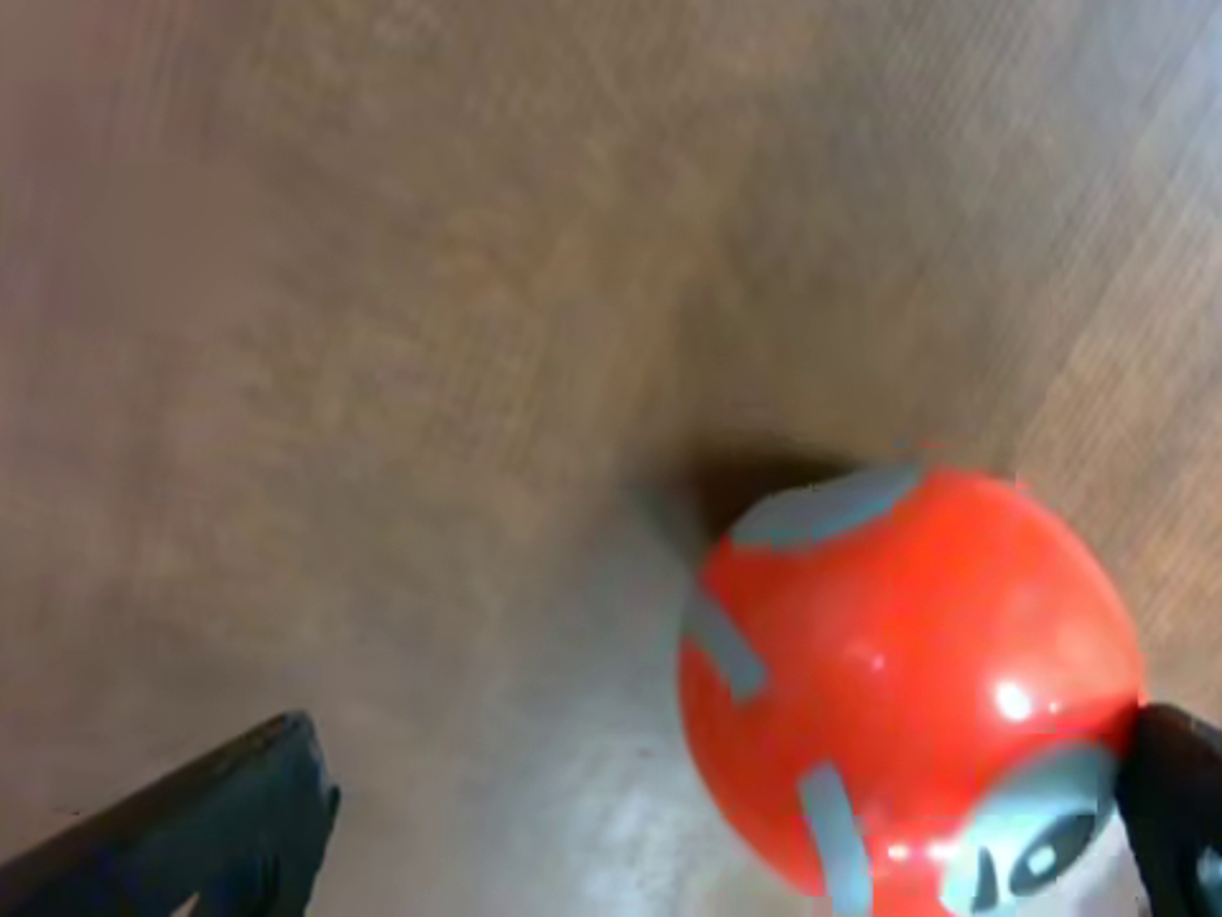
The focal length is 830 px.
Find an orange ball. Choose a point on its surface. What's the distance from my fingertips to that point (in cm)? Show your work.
Where the fingertips would meet: at (727, 753), depth: about 9.5 cm
Orange ball: at (915, 663), depth: about 8.6 cm
Forward = object depth - fingertip depth = 8.6 - 9.5 = -0.9 cm
Right of the fingertips: about 2.0 cm
Down from the fingertips: about -1.3 cm
Distance = sqrt(forward^2 + right^2 + down^2) = sqrt((-0.9)^2 + 2.0^2 + (-1.3)^2) = 2.5 cm
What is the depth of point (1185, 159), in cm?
11.4
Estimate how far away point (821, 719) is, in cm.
8.8
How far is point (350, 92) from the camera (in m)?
0.11
